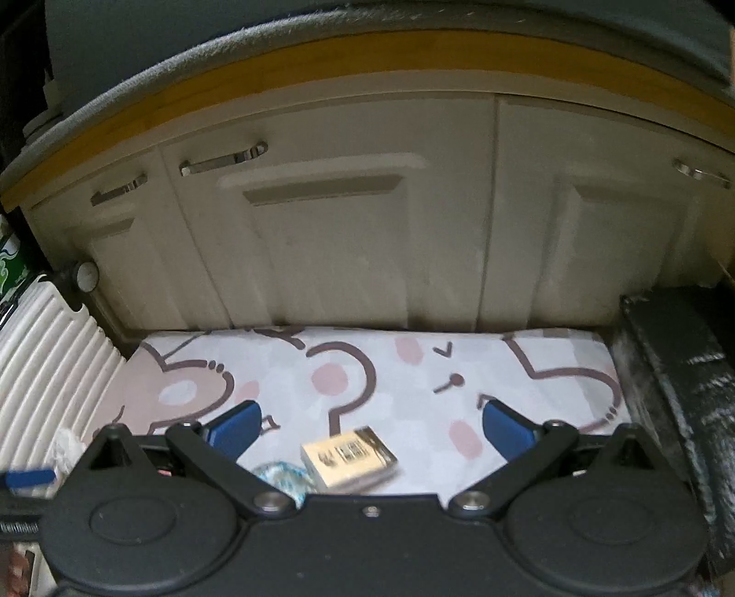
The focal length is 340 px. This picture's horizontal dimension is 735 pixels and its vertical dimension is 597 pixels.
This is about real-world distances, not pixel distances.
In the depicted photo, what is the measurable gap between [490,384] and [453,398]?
4.8 centimetres

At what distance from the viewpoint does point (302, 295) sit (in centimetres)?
42.3

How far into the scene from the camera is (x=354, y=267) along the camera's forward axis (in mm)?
384

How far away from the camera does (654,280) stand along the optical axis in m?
0.339

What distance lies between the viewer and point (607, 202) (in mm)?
284

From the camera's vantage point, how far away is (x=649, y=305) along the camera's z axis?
1.046 ft

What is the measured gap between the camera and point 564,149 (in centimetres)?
25.6

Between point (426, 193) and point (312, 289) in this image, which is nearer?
point (426, 193)

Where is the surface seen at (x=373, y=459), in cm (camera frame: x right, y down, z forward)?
(-0.1, 12.6, 28.4)

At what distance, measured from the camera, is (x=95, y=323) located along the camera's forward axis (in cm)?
40.8

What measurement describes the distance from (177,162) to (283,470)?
336mm

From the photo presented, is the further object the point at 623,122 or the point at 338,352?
the point at 338,352

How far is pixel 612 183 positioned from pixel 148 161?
0.503 metres

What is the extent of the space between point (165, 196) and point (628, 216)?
53.2 centimetres

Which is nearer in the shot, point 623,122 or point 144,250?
point 623,122

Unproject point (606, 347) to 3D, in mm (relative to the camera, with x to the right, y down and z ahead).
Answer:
(312, 41, 381)

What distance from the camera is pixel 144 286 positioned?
0.433 metres

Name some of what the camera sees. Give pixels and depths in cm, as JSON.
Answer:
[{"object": "cabinet doors", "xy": [344, 230], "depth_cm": 35.2}]
